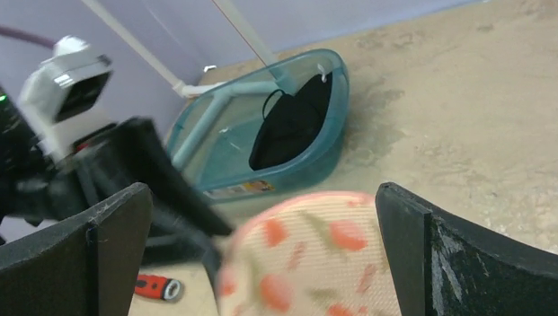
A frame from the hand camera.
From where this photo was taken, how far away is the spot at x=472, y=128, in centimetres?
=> Roughly 48.8 cm
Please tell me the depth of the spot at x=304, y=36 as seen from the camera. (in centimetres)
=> Roughly 86.8 cm
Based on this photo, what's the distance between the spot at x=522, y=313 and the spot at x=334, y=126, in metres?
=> Roughly 0.452 m
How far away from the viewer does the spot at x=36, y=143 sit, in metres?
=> Roughly 0.284 m
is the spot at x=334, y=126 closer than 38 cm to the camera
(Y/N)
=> N
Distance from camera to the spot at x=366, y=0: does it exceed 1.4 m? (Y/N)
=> N
